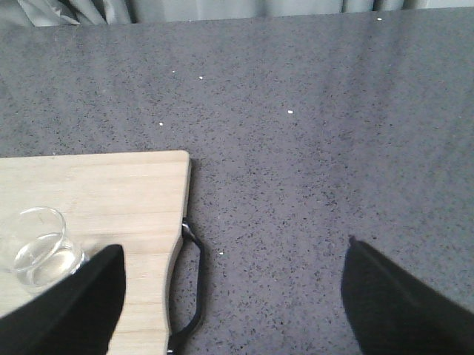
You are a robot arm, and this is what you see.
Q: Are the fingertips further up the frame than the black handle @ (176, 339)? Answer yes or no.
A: Yes
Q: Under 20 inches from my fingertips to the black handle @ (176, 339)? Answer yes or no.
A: Yes
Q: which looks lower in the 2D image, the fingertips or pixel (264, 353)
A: Pixel (264, 353)
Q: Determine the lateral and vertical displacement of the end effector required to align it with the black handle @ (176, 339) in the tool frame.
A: Left 1.7 inches / down 4.9 inches
